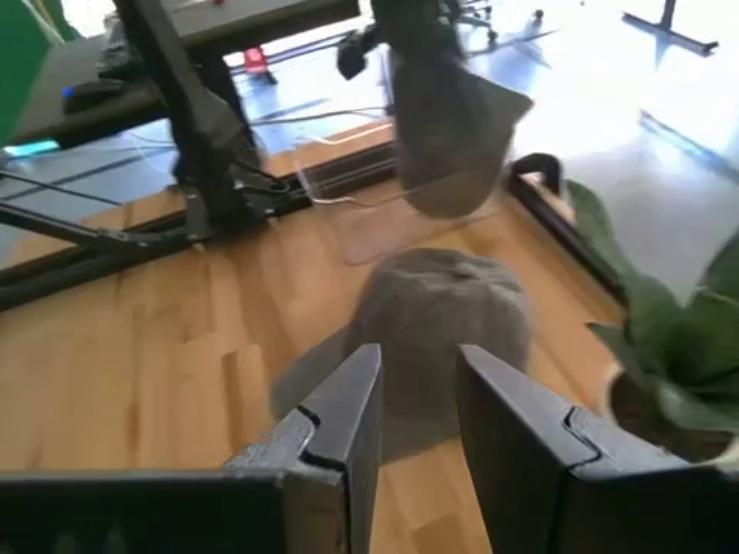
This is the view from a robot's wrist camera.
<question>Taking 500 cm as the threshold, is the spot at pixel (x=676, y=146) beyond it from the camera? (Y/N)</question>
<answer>N</answer>
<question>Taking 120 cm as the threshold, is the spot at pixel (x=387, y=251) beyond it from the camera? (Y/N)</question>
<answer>N</answer>
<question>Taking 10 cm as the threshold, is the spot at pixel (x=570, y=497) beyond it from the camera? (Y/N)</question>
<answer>N</answer>
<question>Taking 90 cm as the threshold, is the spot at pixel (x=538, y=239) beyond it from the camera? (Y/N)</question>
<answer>N</answer>
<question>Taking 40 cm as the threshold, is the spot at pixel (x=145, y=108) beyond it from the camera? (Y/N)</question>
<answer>Y</answer>
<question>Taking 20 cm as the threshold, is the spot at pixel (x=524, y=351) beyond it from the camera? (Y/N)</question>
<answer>Y</answer>
